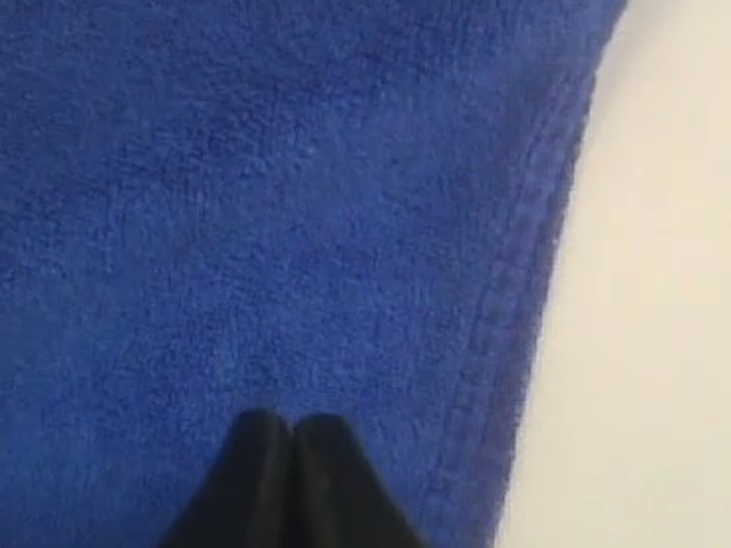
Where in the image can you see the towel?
[50, 94]

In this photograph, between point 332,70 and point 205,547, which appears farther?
point 332,70

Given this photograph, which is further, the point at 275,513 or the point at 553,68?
the point at 553,68

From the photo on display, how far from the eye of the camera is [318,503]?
9.4cm

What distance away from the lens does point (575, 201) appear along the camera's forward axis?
15.4 cm

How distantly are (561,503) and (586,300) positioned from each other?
3.2cm

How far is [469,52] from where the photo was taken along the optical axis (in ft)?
0.475

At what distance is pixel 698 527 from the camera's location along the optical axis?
0.155 metres

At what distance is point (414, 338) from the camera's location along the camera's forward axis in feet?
0.480

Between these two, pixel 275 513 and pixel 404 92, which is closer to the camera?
pixel 275 513

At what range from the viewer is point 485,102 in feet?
0.475

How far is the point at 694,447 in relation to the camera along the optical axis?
154mm

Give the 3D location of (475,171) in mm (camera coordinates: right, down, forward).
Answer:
(16, -15, 146)

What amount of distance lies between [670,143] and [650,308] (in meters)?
0.025

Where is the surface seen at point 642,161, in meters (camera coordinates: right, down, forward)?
(0.042, -0.017, 0.152)

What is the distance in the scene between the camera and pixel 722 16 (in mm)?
150
